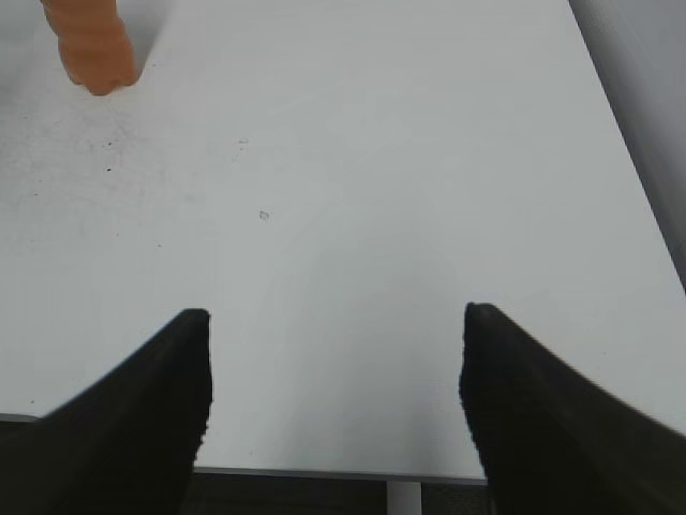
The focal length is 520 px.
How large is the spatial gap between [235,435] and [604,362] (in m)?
0.25

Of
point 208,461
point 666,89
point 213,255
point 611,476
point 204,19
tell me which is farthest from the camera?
point 204,19

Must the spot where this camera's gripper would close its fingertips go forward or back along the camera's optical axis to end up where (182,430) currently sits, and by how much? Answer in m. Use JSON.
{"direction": "back", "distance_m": 0.023}

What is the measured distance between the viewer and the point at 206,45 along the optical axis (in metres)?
0.54

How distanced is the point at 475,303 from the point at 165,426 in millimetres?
320

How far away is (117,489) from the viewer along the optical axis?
71 millimetres

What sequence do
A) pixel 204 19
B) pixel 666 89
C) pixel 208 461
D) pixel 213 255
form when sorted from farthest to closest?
1. pixel 204 19
2. pixel 666 89
3. pixel 213 255
4. pixel 208 461

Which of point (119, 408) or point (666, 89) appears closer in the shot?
point (119, 408)

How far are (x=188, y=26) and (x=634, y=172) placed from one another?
45.9cm

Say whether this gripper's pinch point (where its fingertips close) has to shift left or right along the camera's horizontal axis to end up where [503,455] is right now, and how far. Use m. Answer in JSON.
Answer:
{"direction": "right", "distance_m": 0.030}

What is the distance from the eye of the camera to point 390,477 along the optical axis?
12.36 inches

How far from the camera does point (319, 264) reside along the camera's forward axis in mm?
394

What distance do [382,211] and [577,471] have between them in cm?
36.3

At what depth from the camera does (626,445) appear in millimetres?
68

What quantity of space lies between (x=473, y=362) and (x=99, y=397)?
7.1 centimetres

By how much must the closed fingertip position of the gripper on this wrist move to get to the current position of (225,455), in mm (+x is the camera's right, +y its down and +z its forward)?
(-70, 103, 192)

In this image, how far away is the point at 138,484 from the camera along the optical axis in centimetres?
7.8

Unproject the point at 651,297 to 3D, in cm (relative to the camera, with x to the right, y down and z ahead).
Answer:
(22.8, 4.5, 39.6)

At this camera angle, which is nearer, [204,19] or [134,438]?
[134,438]

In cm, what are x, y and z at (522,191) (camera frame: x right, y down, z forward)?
(15.1, -4.0, 44.9)

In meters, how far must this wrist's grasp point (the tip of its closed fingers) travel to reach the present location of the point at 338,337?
0.24

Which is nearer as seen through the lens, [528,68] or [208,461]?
[208,461]

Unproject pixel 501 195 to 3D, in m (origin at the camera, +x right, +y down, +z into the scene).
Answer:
(0.132, -0.036, 0.445)

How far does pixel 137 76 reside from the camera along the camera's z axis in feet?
1.65

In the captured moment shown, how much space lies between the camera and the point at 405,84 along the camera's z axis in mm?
523

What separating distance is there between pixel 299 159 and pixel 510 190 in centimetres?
18.3

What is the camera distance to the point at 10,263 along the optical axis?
1.239ft
